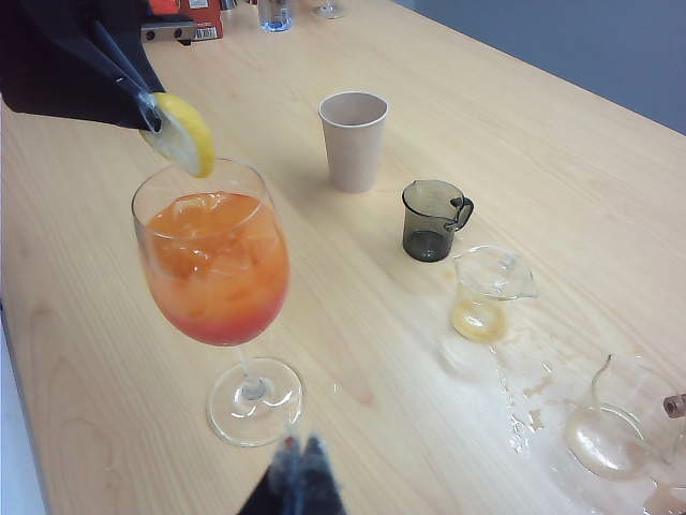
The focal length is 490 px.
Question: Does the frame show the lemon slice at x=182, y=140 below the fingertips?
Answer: No.

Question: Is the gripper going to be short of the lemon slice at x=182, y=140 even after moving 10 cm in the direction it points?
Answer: yes

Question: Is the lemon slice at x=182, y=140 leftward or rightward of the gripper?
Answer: The lemon slice at x=182, y=140? left.

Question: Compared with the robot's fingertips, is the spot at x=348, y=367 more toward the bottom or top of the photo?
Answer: The spot at x=348, y=367 is nearer the top of the photo than the robot's fingertips.

